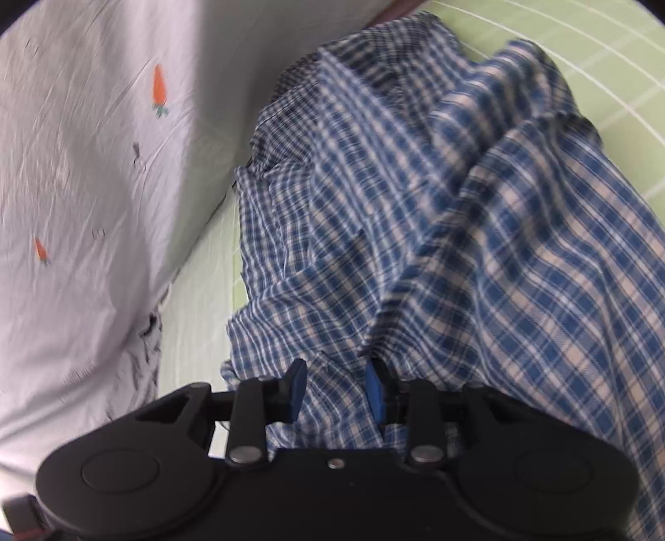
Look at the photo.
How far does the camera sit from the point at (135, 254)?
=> ~516mm.
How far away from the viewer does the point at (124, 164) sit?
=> ~365mm.
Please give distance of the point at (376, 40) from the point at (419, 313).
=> ~218mm.
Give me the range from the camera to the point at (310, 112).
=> ~277mm.
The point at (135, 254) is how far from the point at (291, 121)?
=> ~438mm.
